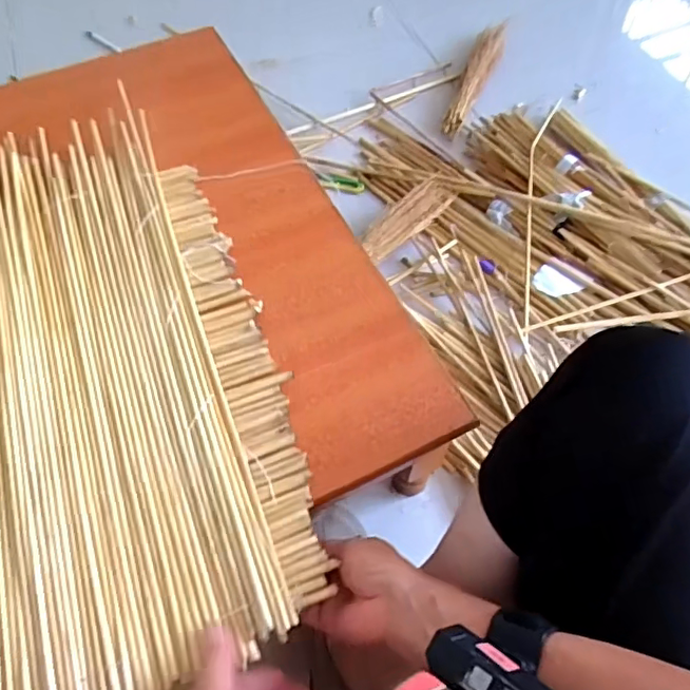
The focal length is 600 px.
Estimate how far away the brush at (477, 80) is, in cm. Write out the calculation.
Edges: (502, 22), (443, 133)
True size across the line of sight ≈ 23.4 cm
Size in pixels = √((502 − 443)² + (133 − 22)²) = 126 px
Depth = focal length × true size ÷ size in pixels = 600 × 23.4 ÷ 126 = 111.4 cm
